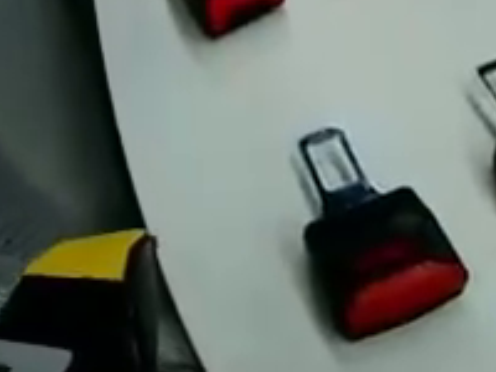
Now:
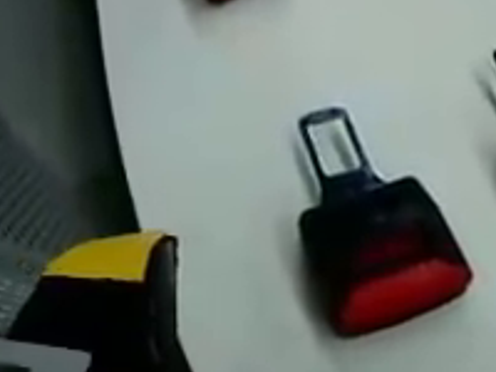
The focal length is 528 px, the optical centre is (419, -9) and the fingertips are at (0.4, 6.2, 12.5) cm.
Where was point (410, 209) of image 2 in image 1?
[407, 216]
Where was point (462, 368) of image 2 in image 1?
[463, 363]
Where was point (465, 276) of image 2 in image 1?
[461, 276]
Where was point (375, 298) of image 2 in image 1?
[378, 302]
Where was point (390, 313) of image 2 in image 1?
[393, 315]
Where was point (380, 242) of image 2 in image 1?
[380, 248]
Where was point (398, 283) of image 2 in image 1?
[399, 287]
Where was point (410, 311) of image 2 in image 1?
[412, 312]
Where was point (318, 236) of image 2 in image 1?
[322, 247]
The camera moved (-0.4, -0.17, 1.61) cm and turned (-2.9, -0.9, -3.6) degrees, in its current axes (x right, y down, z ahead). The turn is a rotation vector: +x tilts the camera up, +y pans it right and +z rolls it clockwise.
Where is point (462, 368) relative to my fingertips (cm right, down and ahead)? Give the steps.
Match in image 1: (463, 363)
Lens distortion: large, but it mostly cancels out here
Corrected for the turn = (463, 363) rotated by (2.9, 0.9, 3.6) degrees = (448, 327)
Disparity in y = 327 - 368 = -41 px
Pixels from centre = 327 - (-9) = 336 px
Depth = (focal length * move down - pixels from centre * move ahead) / disparity = (528 * (-0.17) - 336 * 1.61) / (-41) = (-89.76 - 540.96) / (-41) = -630.72 / (-41) = 15.4 cm
Right of the camera ~ 1.5 cm
Down from the camera ~ 13.5 cm
Offset = (right, down, depth) - fingertips = (1.5, 13.5, 15.4) - (0.4, 6.2, 12.5) = (1.1, 7.3, 2.9) cm
Between the fingers? no
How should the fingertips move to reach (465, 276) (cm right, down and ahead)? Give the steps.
Match in image 1: (461, 276)
Lens distortion: large, but it mostly cancels out here
Corrected for the turn = (461, 276) rotated by (2.9, 0.9, 3.6) degrees = (451, 245)
Disparity in y = 245 - 276 = -31 px
Pixels from centre = 245 - (-9) = 254 px
Depth = (focal length * move down - pixels from centre * move ahead) / disparity = (528 * (-0.17) - 254 * 1.61) / (-31) = (-89.76 - 408.94) / (-31) = -498.7 / (-31) = 16.1 cm
Right of the camera ~ 1.5 cm
Down from the camera ~ 9.7 cm
Offset = (right, down, depth) - fingertips = (1.5, 9.7, 16.1) - (0.4, 6.2, 12.5) = (1.1, 3.5, 3.6) cm
Between the fingers? no
